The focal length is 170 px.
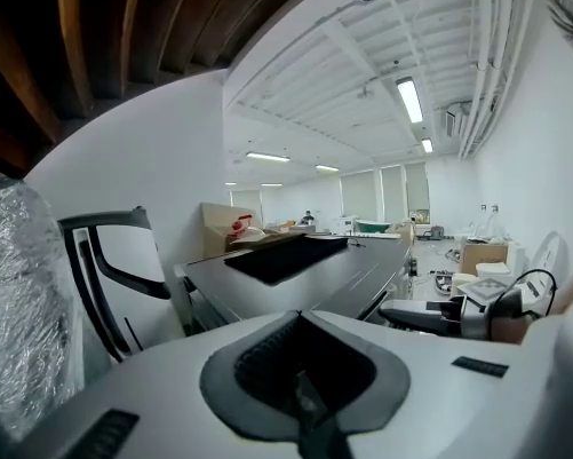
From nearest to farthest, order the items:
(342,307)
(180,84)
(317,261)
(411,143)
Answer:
(342,307) < (317,261) < (180,84) < (411,143)

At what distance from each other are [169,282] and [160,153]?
3.228 ft

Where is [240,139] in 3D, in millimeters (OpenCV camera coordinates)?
(-956, -1846, 3273)

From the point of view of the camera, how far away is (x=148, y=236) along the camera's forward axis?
30.03 inches

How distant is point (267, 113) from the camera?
247.4 centimetres

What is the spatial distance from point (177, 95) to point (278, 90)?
137.0 cm

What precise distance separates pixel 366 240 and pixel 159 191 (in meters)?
1.40

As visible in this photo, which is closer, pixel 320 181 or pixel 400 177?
pixel 400 177

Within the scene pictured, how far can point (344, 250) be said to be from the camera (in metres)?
0.50

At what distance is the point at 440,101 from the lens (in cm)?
177.6

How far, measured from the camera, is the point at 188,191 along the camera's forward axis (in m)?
1.30

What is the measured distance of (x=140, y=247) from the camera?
69.5 centimetres

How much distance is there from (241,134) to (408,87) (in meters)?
2.82

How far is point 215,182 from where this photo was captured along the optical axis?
1477 millimetres

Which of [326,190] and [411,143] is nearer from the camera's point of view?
[411,143]

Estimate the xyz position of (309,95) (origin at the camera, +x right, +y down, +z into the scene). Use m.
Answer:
(0.297, -1.911, 2.083)

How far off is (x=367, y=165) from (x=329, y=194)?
60.19 inches

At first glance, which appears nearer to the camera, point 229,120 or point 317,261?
point 317,261

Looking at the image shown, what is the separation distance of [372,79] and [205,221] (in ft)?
7.46

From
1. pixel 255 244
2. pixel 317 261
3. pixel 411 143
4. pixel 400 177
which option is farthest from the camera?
pixel 400 177

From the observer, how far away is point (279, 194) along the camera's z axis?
20.391ft

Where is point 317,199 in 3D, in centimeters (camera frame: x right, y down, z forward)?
(105.0, -102.3, 579.5)

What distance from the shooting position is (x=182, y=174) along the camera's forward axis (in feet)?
4.11
